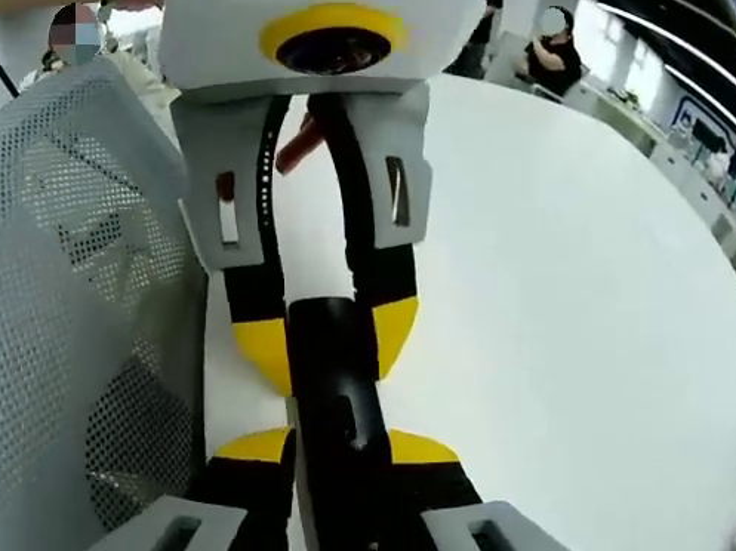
Operator: Give me the range from the camera to the surface at [416, 353]. Use centimeters. Just the number.
Robot: 17.5
Operator: How far into the scene is the desk near [569, 285], counting from the camera, in centimeters? Just the number.
Robot: 22.8
Operator: Please tell me the depth of the surface at [375, 308] as seen from the camera. Use centimeters. Just the number.
Robot: 14.0
